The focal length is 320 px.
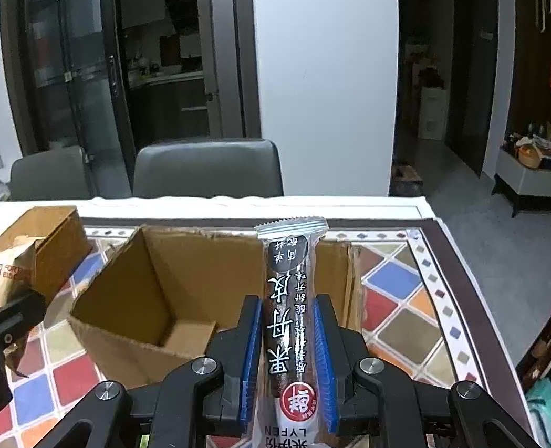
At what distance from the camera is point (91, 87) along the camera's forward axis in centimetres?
145.4

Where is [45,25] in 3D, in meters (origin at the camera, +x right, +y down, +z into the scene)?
(-1.333, -1.119, 1.237)

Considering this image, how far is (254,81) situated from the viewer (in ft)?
4.181

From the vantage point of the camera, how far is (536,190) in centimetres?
167.9

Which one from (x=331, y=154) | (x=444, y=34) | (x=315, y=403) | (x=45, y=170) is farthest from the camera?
(x=444, y=34)

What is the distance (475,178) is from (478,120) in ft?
1.798

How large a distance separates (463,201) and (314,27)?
1.658 metres

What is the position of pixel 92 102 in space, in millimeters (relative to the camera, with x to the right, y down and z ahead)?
(-1020, -663, 1501)

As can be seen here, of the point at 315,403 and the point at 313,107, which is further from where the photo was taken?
the point at 313,107

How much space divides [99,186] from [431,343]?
195.2 centimetres

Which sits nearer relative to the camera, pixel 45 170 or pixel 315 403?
pixel 315 403

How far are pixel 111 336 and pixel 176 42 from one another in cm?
387.2

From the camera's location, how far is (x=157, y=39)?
3197 mm

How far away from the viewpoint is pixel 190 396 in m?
0.063

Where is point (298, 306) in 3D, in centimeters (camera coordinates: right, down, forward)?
(0.8, 2.9, 11.2)

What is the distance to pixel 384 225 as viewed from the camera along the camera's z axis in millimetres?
584

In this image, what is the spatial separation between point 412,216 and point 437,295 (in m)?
0.227

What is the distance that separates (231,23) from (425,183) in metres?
1.854

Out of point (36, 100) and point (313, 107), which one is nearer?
point (313, 107)

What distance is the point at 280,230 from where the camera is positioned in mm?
140

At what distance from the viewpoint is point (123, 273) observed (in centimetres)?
30.6

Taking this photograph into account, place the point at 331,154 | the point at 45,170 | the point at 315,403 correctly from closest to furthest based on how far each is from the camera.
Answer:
1. the point at 315,403
2. the point at 45,170
3. the point at 331,154

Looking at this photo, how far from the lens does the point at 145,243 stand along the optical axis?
34.4 cm
